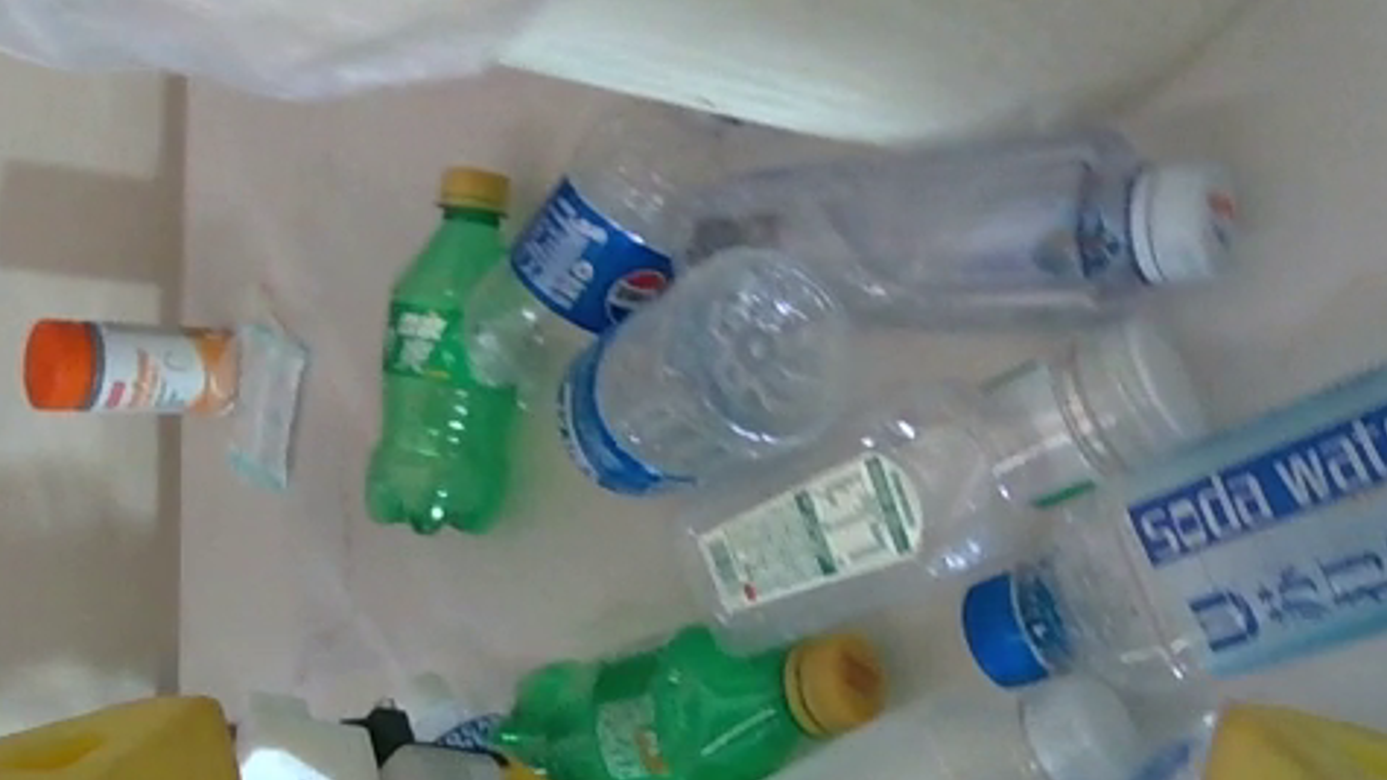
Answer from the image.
Operator: What would a ruler say the white-capped bottle seen at 991,232 is, lengthwise?
Options: 32.7 cm | 20.4 cm | 12.7 cm | 7.9 cm
Robot: 12.7 cm
Operator: Determine whether the white-capped bottle seen at 991,232 is narrower than 3 cm.
Options: No | Yes
Robot: No
Operator: Say the depth of the green bottle seen at 681,720.
Options: 38.3 cm | 17.5 cm
Robot: 38.3 cm
Operator: What's the depth of the white-capped bottle seen at 991,232 in this frame?
Options: 21.8 cm | 33.0 cm
Robot: 33.0 cm
